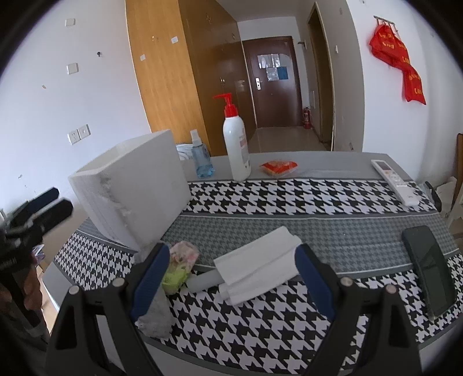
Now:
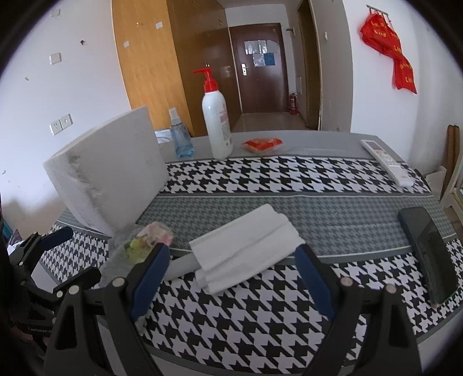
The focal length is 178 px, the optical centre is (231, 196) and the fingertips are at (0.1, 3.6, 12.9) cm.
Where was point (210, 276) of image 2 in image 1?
[232, 289]
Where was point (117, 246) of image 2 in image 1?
[143, 260]
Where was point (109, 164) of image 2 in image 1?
[138, 186]
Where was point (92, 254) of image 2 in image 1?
[117, 266]
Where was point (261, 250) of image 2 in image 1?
[277, 268]
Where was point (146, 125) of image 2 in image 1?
[171, 149]
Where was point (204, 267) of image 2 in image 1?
[227, 281]
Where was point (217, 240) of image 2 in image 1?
[238, 259]
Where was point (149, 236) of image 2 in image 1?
[177, 253]
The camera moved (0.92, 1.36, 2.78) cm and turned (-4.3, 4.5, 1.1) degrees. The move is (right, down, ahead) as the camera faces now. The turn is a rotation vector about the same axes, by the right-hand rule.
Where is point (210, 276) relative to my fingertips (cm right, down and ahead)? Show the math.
Same point in image 1: (232, 289)
Lens distortion: too large to triangulate
Depth ~ 16.4 cm
Right of the camera ~ -2.1 cm
Down from the camera ~ 7.9 cm
Offset = (right, down, depth) - fingertips = (-2.1, 7.9, 16.4) - (0.1, 3.6, 12.9) = (-2.2, 4.3, 3.5) cm
Between the fingers? no
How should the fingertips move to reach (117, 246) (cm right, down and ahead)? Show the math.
Same point in image 1: (143, 260)
Lens distortion: too large to triangulate
Depth ~ 21.2 cm
Right of the camera ~ -16.7 cm
Down from the camera ~ 7.3 cm
Offset = (right, down, depth) - fingertips = (-16.7, 7.3, 21.2) - (0.1, 3.6, 12.9) = (-16.8, 3.7, 8.3) cm
Between the fingers? no
